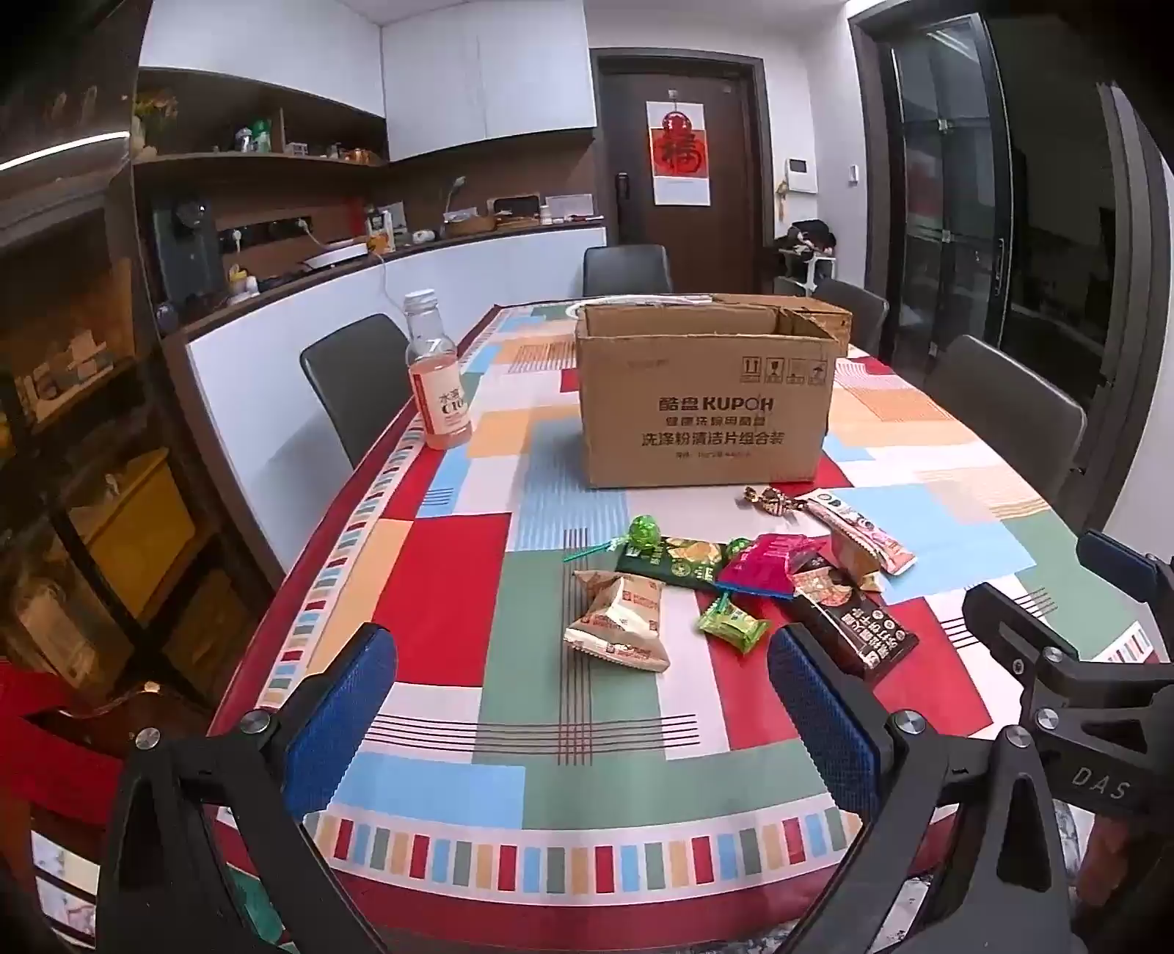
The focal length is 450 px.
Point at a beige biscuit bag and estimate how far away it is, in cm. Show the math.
Pixel: (621, 624)
Opposite edges: (614, 661), (629, 574)
Apparent size = sqrt((629 - 614)^2 + (661 - 574)^2) = 88 px
True size: about 5.6 cm
Depth = focal length * true size / apparent size = 450 * 5.6 / 88 = 28.6 cm
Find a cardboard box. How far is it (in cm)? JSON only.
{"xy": [662, 372], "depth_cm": 36.0}
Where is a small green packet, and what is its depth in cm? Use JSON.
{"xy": [723, 621], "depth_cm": 28.1}
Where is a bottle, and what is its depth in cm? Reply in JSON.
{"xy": [434, 372], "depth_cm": 49.1}
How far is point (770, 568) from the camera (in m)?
0.281
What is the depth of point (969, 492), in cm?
38.0
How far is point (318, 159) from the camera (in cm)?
119.4
